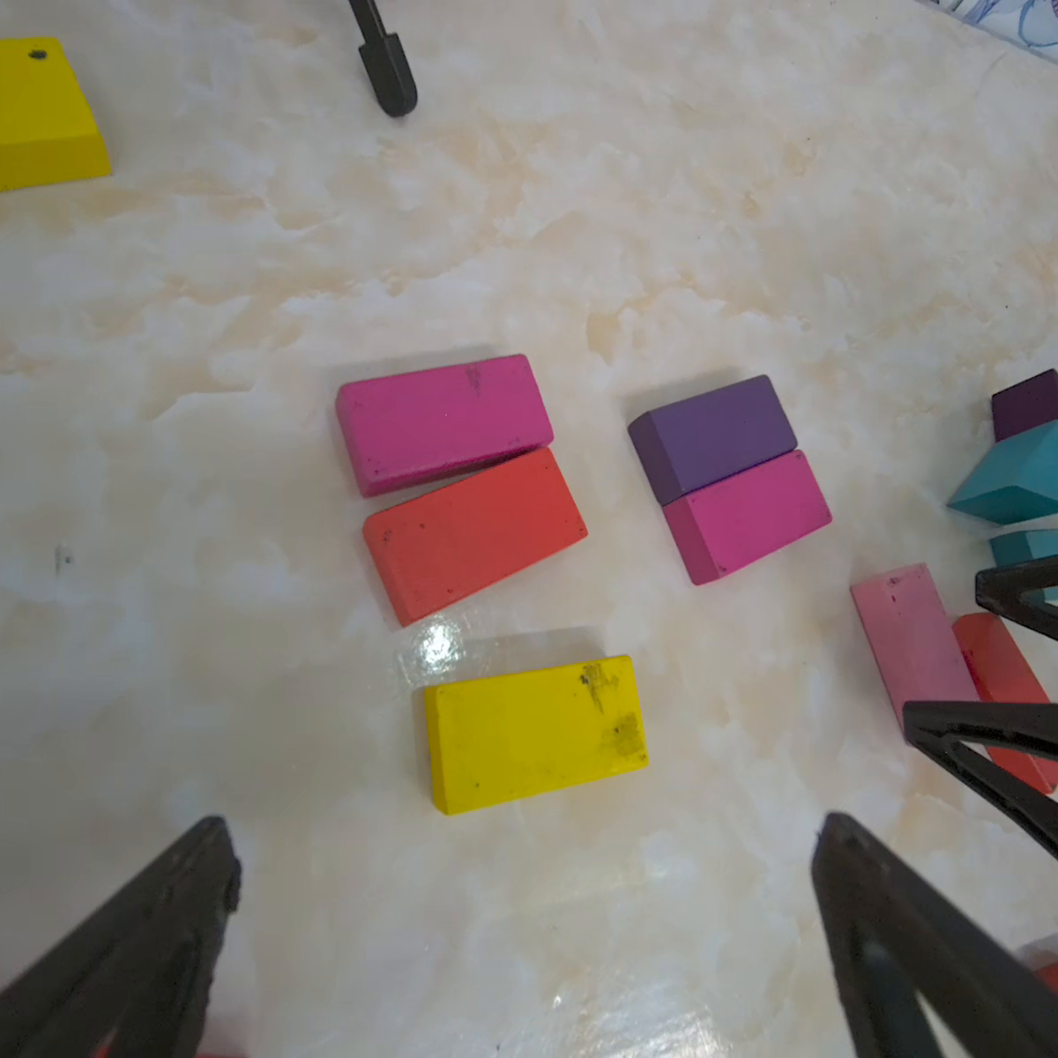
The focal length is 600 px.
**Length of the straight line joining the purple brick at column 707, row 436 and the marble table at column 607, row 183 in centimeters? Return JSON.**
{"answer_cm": 11.1}

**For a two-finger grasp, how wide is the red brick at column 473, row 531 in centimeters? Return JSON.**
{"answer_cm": 2.9}

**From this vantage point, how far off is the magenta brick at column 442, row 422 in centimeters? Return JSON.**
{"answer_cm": 17.4}

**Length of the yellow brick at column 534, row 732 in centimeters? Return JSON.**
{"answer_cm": 6.1}

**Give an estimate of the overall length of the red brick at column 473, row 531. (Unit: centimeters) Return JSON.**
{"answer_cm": 6.1}

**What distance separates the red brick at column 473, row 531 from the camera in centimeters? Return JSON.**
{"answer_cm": 16.9}

